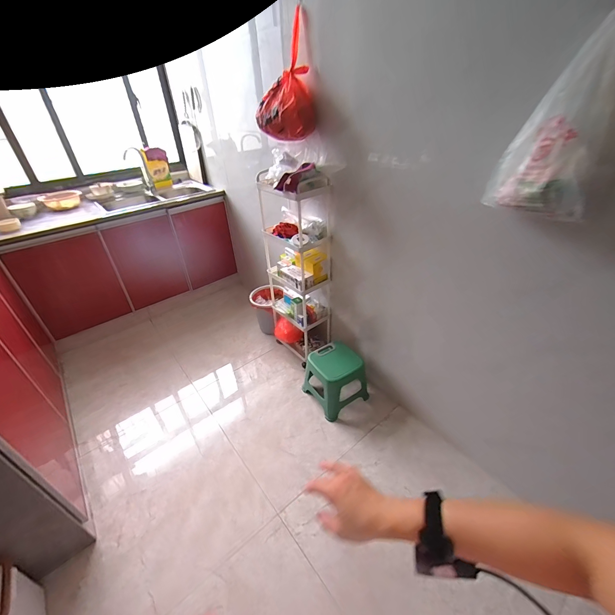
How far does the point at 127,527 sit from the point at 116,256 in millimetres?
1540

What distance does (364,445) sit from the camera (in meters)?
1.380

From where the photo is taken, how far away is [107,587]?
104.5 cm

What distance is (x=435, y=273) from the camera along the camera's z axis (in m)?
1.293

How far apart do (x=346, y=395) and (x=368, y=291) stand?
612 millimetres

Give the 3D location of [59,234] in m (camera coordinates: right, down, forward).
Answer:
(-1.516, -0.449, 1.823)

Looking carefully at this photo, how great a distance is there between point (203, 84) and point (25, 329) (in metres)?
2.081

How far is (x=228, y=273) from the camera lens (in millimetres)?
2629

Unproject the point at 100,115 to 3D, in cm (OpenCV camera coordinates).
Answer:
(-146.1, -135.9, 210.3)

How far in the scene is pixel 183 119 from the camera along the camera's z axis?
233.0 centimetres

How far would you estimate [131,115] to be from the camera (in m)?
2.189

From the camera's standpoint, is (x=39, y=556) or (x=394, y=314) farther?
(x=394, y=314)

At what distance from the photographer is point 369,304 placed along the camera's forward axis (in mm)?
1596

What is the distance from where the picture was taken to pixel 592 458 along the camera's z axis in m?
1.084

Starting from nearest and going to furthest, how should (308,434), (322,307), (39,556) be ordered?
(39,556) < (308,434) < (322,307)

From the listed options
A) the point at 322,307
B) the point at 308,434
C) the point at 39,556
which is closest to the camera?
the point at 39,556

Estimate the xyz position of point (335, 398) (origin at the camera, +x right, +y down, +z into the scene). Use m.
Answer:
(0.140, 0.452, 1.499)

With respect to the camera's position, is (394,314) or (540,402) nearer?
(540,402)

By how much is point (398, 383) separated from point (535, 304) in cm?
75.5

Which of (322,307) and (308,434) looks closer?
(308,434)

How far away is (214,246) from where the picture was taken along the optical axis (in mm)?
2507

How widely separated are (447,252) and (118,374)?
75.74 inches

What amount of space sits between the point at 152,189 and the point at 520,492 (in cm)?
283.5
